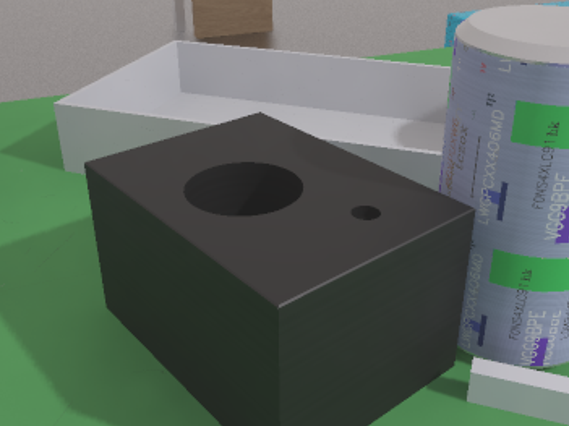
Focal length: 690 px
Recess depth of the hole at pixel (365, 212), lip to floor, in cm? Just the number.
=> 0.4
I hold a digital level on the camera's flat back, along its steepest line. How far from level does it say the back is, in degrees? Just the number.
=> 61
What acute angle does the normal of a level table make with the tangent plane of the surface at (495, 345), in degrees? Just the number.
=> 0
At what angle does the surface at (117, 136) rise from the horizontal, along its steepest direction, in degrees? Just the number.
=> 90
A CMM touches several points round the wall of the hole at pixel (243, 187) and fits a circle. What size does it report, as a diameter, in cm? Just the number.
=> 4.2
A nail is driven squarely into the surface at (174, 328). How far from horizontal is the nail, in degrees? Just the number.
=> 0
